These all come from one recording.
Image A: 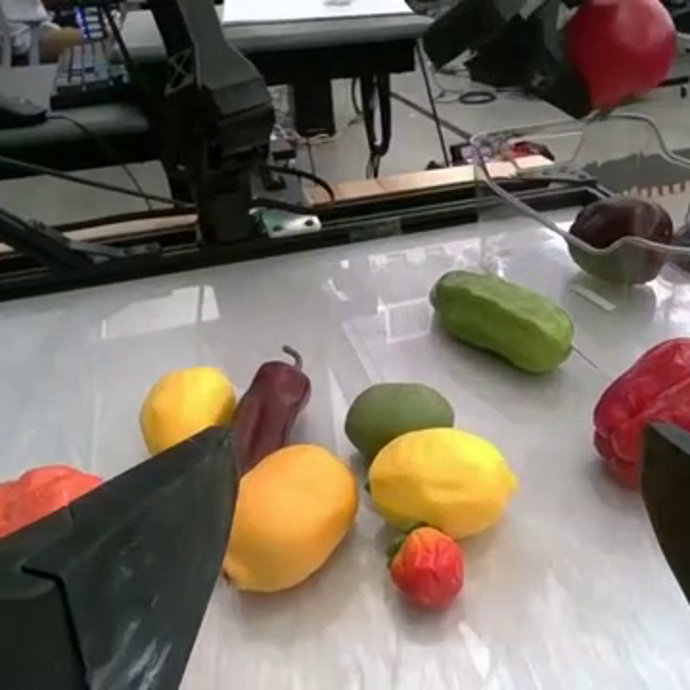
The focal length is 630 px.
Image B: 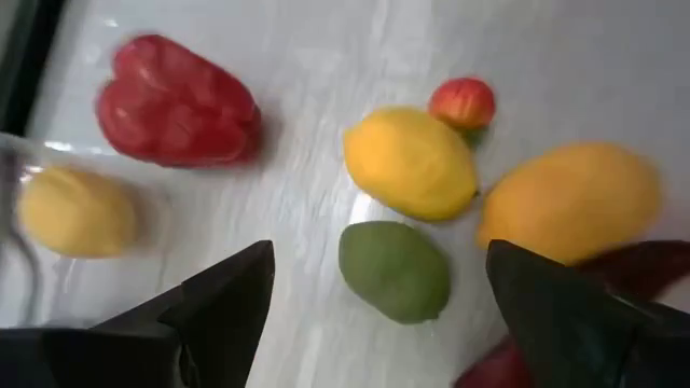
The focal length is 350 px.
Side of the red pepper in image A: right.
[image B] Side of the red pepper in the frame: left.
